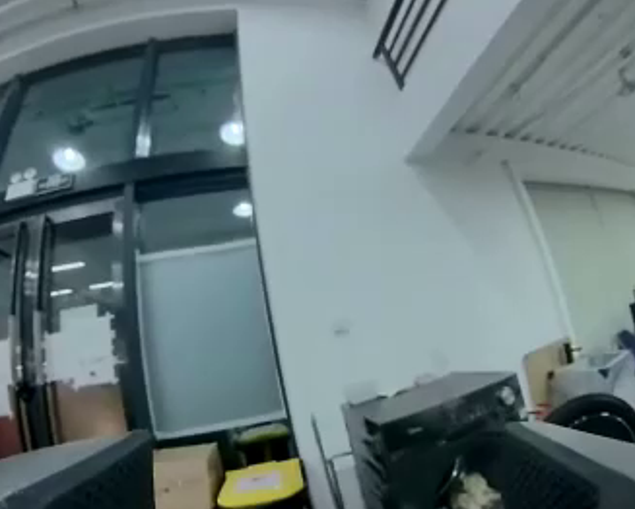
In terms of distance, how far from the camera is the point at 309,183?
197.1 centimetres

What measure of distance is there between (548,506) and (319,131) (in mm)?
2317

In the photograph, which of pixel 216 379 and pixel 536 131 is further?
pixel 536 131

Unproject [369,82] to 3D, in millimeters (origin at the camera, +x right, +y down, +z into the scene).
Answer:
(453, -1545, 2457)

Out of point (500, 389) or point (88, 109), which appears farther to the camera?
point (88, 109)

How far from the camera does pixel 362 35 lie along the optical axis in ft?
8.925

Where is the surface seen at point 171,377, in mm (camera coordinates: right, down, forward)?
(-957, 782, 1696)

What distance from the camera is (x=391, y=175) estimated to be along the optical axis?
212.9 centimetres

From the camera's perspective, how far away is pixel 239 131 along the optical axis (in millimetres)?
2419

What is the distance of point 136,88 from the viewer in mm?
2459

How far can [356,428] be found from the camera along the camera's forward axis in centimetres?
101.4

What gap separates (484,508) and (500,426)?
36.1 cm

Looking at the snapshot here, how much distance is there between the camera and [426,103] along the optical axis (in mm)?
1836

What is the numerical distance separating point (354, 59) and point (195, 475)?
3.346 m

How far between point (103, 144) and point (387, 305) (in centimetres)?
262.6

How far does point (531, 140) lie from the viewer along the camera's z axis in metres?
2.572

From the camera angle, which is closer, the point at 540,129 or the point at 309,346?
the point at 309,346

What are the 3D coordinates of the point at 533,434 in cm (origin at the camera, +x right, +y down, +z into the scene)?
(7.9, 6.4, 8.0)

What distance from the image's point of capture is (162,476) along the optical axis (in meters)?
1.089

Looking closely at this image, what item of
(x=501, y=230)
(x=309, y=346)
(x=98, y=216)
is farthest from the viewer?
(x=501, y=230)

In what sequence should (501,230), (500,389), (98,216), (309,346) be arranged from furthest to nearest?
1. (501,230)
2. (98,216)
3. (309,346)
4. (500,389)

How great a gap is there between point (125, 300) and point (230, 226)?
90.2cm

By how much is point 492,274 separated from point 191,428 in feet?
7.854
